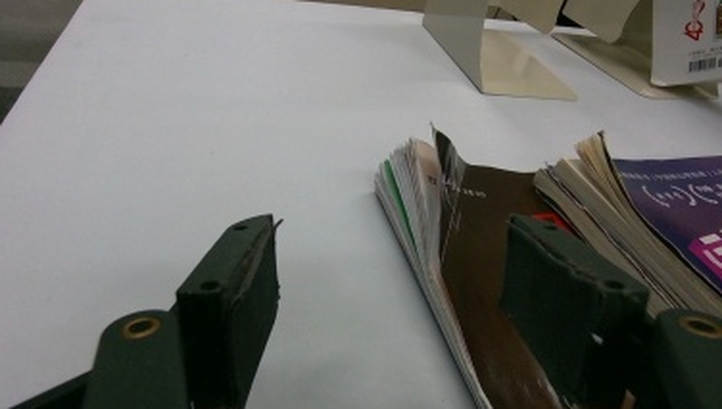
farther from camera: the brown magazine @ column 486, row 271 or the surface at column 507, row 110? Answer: The surface at column 507, row 110
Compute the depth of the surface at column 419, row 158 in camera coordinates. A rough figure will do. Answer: Approximately 6 inches
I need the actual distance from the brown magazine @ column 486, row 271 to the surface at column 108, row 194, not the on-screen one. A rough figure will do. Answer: Approximately 6 inches
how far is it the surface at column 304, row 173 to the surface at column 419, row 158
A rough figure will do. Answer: Approximately 2 inches
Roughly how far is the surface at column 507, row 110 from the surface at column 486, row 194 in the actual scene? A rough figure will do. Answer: Approximately 5 inches
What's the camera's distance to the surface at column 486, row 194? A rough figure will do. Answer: Approximately 7 inches
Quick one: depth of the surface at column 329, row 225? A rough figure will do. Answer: Approximately 7 inches
